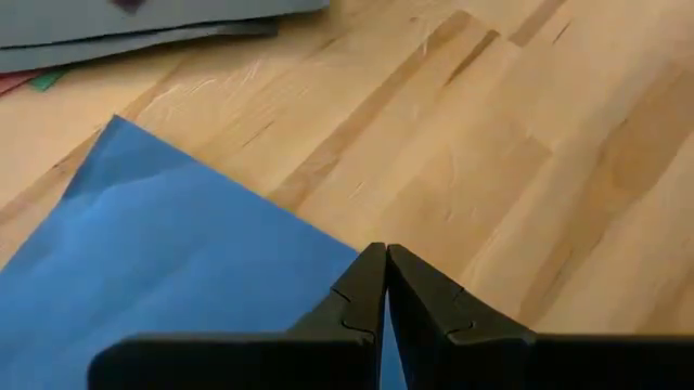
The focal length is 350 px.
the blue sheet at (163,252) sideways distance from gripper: left by 9 cm
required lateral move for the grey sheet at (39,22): left
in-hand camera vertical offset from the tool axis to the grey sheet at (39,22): up by 8 cm
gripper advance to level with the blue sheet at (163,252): 4 cm
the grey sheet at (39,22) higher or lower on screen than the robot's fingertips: higher
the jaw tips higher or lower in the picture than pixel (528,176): lower
